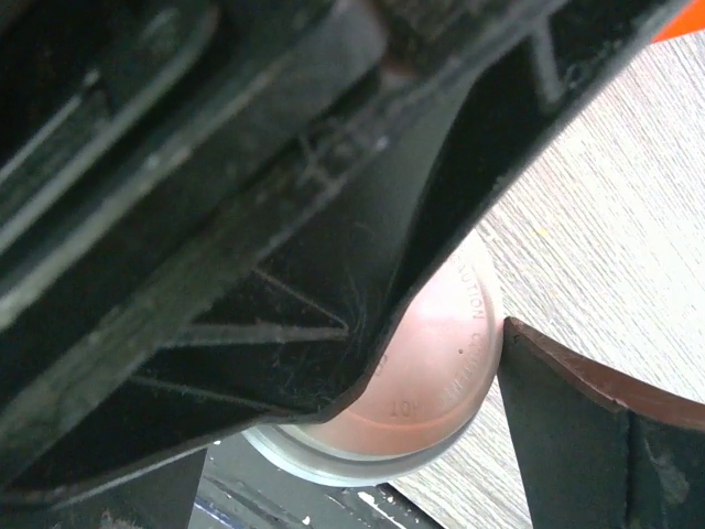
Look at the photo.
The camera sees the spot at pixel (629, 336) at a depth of 267 mm.
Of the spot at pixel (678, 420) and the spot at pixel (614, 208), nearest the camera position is the spot at pixel (678, 420).
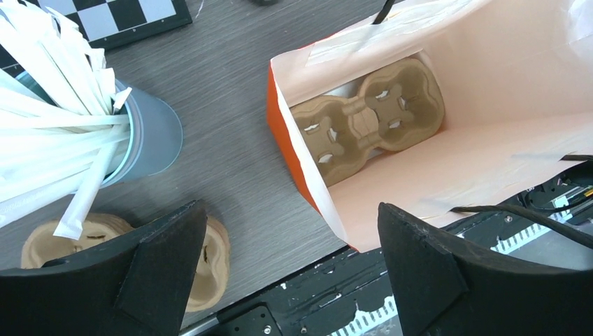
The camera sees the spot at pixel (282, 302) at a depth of 431 mm.
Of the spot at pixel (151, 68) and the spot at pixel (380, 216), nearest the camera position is the spot at pixel (380, 216).
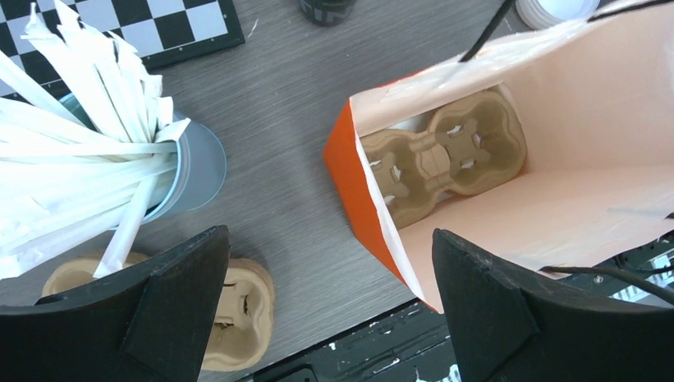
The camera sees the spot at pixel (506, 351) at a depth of 85 mm.
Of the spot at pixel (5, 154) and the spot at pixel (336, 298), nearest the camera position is the spot at pixel (5, 154).
